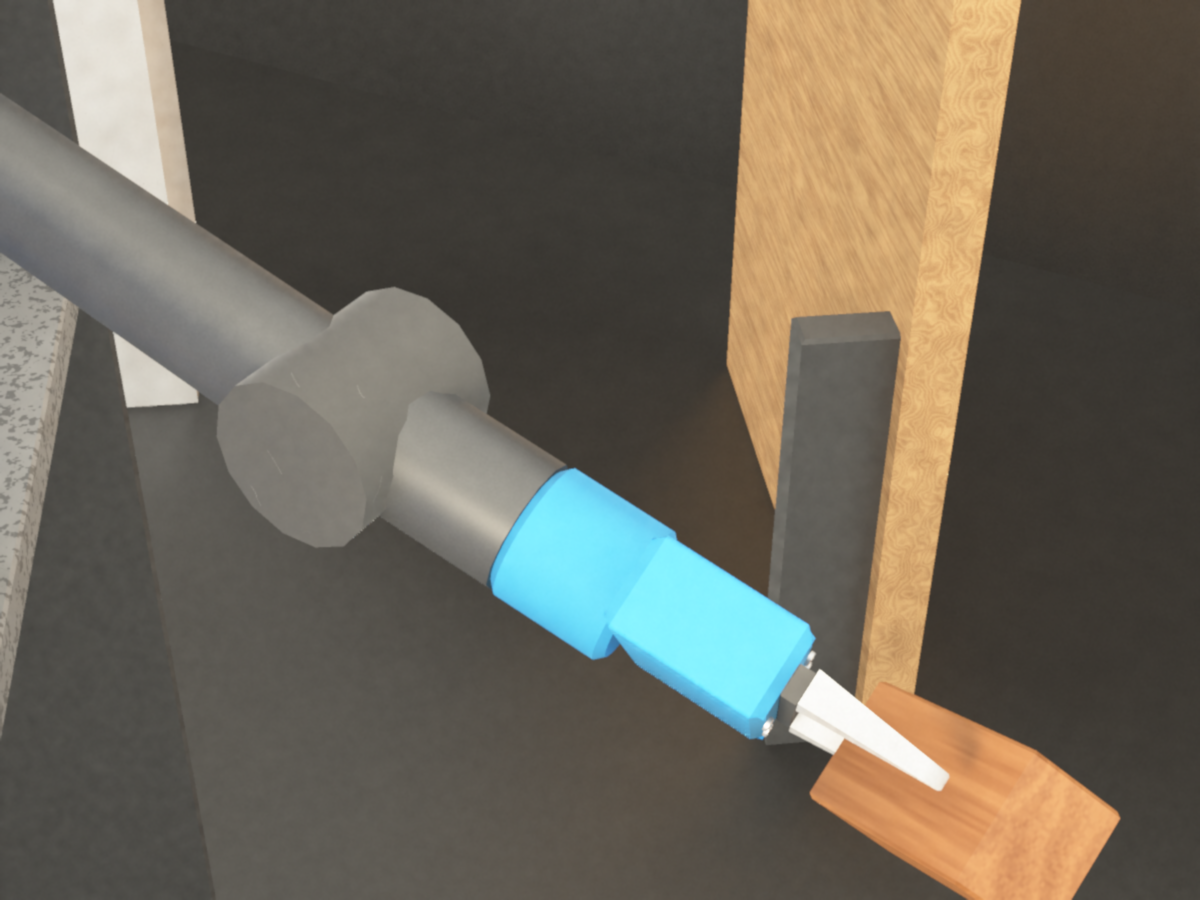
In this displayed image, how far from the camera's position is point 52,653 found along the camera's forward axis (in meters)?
1.427

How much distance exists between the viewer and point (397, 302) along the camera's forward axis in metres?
0.610

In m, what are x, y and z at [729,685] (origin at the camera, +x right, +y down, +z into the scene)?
(0.037, 0.067, 0.518)

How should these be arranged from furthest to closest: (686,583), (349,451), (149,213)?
(149,213) > (349,451) > (686,583)

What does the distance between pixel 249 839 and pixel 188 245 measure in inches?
56.58

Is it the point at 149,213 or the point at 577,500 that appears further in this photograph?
the point at 149,213

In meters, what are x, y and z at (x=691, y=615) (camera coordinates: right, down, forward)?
(0.026, 0.047, 0.523)

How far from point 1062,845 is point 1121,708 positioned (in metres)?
1.660

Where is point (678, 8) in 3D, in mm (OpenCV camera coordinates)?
(128, -718, 2970)

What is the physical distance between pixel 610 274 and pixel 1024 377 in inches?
26.08

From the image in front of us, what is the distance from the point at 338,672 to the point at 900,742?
5.557ft

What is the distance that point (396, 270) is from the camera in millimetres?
2882

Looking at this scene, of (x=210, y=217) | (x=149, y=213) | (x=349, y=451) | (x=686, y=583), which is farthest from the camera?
(x=210, y=217)

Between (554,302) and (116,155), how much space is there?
737mm

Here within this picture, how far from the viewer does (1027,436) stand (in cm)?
254.1

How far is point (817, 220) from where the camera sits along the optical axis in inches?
80.67

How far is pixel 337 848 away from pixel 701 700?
1.423 m

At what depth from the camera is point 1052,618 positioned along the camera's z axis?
224.0 cm

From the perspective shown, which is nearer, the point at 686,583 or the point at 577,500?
the point at 686,583

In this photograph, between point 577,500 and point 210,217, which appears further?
point 210,217

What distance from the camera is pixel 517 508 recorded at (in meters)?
0.575

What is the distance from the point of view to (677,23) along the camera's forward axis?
9.795ft

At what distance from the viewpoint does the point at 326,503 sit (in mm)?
587
